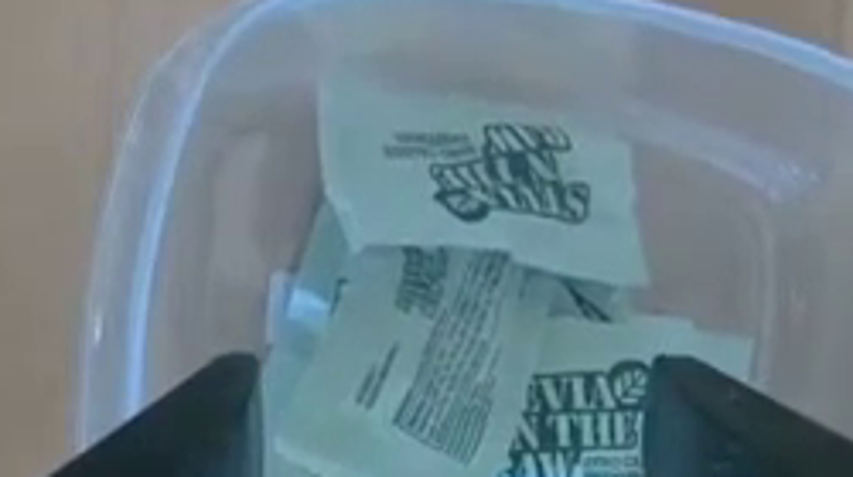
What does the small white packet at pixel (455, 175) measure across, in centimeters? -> roughly 2.4 cm
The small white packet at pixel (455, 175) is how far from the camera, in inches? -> roughly 6.9 in
